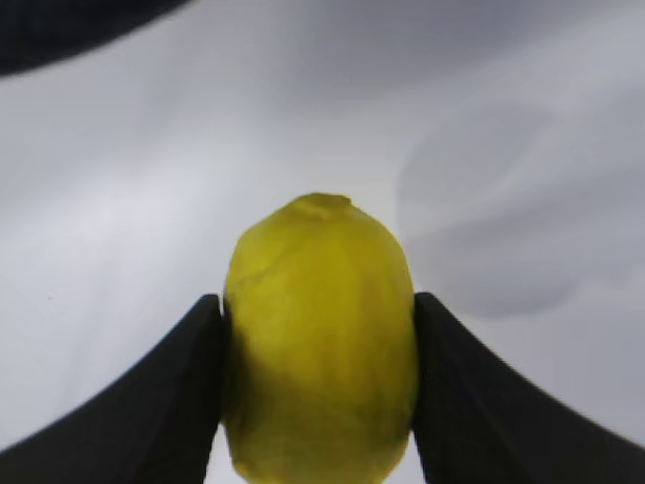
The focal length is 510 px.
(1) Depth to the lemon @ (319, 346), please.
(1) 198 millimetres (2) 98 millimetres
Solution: 2
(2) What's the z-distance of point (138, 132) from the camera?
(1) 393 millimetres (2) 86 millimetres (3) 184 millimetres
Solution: 3
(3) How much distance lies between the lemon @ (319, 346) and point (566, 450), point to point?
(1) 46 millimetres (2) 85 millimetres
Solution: 1
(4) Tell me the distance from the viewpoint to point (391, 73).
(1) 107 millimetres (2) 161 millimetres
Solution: 2
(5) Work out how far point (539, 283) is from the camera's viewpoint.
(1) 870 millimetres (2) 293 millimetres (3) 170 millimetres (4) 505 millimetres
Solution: 3
